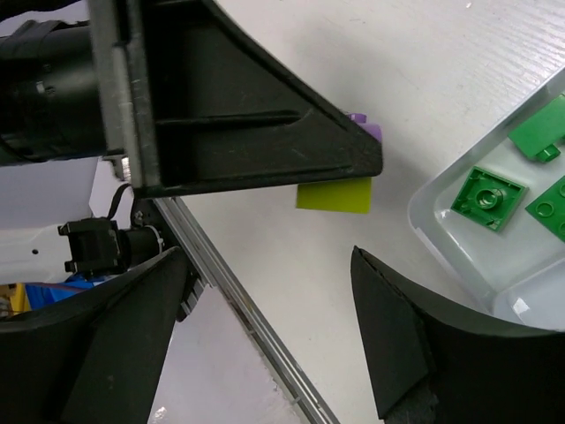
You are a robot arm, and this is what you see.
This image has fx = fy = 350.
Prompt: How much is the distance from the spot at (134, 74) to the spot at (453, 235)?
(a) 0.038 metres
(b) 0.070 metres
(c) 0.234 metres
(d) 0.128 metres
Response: (c) 0.234 metres

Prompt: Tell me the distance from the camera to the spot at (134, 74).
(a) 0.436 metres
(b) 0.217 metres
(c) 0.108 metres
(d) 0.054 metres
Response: (c) 0.108 metres

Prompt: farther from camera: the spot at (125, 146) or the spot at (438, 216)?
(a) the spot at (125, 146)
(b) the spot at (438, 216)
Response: (b) the spot at (438, 216)

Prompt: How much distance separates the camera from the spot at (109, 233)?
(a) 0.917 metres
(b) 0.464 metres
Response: (b) 0.464 metres

